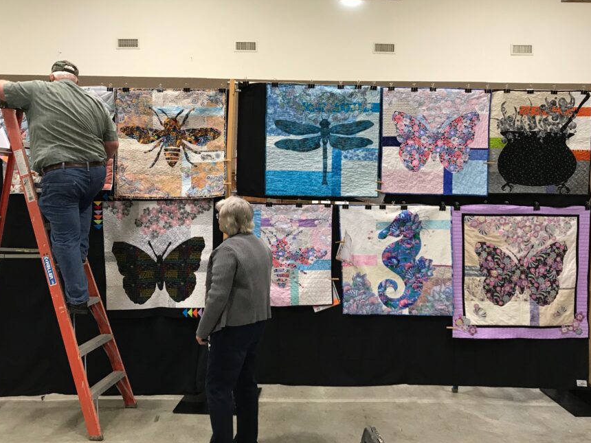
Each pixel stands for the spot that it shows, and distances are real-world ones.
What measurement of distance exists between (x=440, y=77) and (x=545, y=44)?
1.16 metres

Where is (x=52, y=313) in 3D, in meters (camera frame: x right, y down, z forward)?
(-1.66, 0.63, 2.99)

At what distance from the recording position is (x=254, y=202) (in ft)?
9.86

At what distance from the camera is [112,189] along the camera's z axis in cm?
294

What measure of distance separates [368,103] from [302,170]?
0.64 meters

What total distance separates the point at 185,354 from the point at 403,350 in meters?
1.52

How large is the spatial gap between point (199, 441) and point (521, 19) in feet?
15.9

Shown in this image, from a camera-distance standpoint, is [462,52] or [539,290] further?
[462,52]

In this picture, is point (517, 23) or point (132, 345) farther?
point (517, 23)

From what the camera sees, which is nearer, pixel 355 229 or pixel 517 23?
pixel 355 229

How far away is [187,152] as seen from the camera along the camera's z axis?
2955mm

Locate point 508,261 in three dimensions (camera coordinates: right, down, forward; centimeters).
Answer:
(147, 27, 301)

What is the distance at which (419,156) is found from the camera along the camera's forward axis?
297 centimetres

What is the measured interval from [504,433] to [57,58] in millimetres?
4987

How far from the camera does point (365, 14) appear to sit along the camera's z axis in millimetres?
4434

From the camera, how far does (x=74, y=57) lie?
171 inches

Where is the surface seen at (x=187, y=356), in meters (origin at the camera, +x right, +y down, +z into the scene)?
(-0.75, 0.94, 3.05)

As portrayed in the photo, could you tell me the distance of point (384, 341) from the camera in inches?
120

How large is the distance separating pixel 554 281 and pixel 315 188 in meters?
1.78

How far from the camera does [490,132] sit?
118 inches

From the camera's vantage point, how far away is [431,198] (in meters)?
3.04
